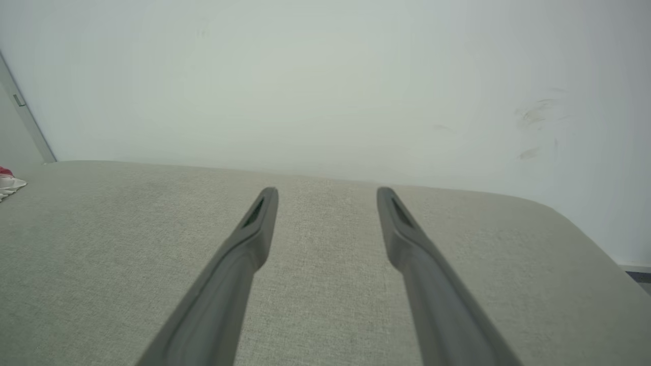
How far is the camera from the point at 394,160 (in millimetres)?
613

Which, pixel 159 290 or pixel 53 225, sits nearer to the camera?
pixel 159 290

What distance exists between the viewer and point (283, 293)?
24.4cm

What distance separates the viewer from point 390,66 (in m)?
0.52

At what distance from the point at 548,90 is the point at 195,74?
2.554 ft

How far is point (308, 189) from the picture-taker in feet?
1.39

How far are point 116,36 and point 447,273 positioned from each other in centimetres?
82.4

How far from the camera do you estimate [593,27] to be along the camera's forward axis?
1.408ft

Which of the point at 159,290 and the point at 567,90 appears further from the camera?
the point at 567,90

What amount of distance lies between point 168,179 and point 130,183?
6.1cm

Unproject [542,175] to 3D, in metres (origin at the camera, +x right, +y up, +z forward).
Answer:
(0.515, 0.009, 0.570)

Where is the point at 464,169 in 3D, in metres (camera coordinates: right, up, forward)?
(0.336, 0.026, 0.593)

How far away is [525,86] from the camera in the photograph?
494mm

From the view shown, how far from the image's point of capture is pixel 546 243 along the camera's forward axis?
0.32m

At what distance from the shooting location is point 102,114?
0.68 metres

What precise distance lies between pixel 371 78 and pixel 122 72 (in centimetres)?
62.2

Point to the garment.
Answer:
(5,180)

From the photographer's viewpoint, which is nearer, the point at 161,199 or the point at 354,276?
the point at 354,276
